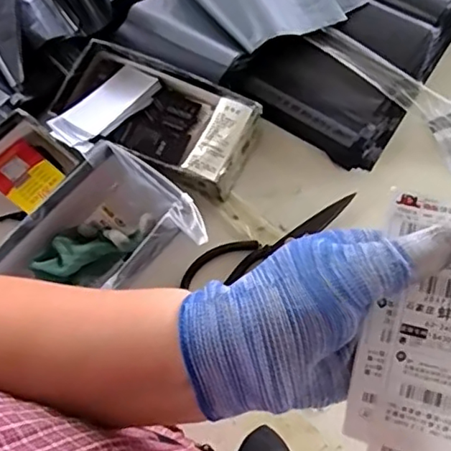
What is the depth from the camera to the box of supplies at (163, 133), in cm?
63.8
